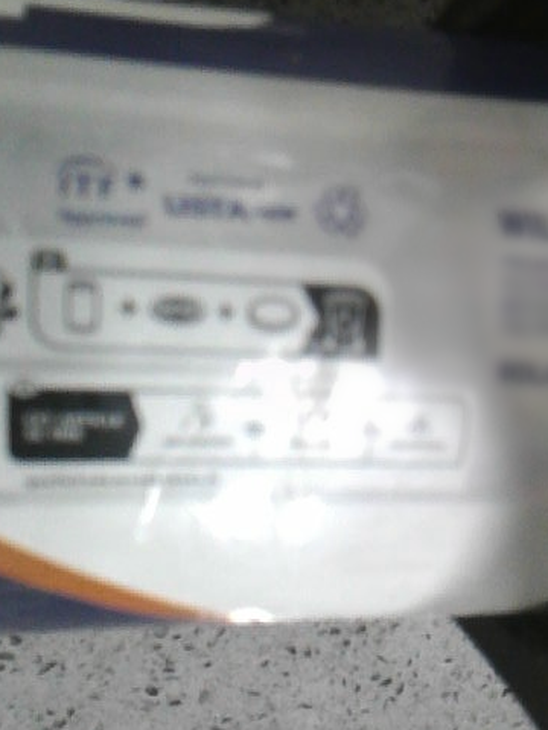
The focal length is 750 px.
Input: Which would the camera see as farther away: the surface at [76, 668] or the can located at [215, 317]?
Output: the surface at [76, 668]
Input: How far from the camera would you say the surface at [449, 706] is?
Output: approx. 16.3 centimeters
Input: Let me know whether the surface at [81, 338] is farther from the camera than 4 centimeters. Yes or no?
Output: yes
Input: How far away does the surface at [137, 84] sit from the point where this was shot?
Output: approx. 6.3 centimeters
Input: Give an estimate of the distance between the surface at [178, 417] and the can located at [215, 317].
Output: approx. 0.9 centimeters
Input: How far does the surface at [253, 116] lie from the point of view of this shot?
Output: approx. 6.5 centimeters
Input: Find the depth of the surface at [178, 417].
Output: approx. 6.3 centimeters
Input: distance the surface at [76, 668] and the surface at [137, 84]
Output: approx. 11.8 centimeters
